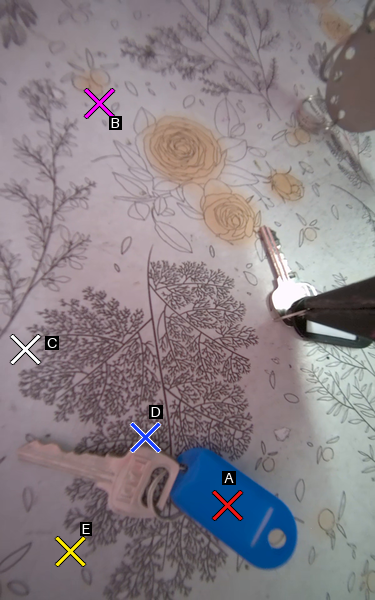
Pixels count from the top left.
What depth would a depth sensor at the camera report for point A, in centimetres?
7.7cm, roughly.

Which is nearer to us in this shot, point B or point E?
Closer: point E

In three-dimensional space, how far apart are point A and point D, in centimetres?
roughly 3.7cm

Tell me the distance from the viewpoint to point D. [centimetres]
8.4cm or so.

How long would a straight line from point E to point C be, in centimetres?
Approximately 7.2cm.

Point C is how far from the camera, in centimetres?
Close to 8.0cm.

